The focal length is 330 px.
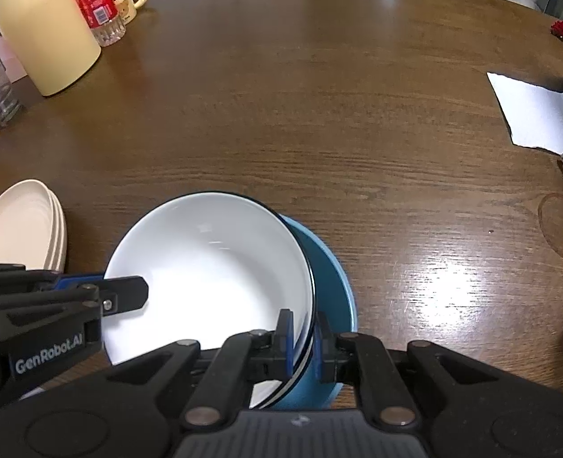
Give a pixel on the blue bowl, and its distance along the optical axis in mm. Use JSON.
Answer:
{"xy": [332, 289], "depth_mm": 191}

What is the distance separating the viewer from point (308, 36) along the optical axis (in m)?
0.42

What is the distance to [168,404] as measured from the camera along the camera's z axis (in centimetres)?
6.5

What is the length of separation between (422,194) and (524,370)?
0.610 ft

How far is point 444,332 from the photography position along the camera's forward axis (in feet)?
0.75

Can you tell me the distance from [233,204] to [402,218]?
176 millimetres

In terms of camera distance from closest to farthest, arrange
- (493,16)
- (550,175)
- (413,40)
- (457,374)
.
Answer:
(457,374)
(550,175)
(413,40)
(493,16)

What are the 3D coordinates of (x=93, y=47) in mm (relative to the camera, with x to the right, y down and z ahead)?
(-346, -329, 463)

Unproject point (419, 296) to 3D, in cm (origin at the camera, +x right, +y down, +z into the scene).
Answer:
(11.0, 5.4, 24.5)

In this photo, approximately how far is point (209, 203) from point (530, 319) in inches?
10.73

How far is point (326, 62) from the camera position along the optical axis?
15.20 inches

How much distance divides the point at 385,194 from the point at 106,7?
57.7 centimetres

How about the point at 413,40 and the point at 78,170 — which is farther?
the point at 413,40

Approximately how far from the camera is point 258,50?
1.363 ft

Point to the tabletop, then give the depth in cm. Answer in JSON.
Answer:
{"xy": [323, 96], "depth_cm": 35.6}

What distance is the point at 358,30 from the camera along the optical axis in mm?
420

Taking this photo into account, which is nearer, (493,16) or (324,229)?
(324,229)

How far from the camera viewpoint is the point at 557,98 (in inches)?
12.90

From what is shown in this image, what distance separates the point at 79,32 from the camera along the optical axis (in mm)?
417
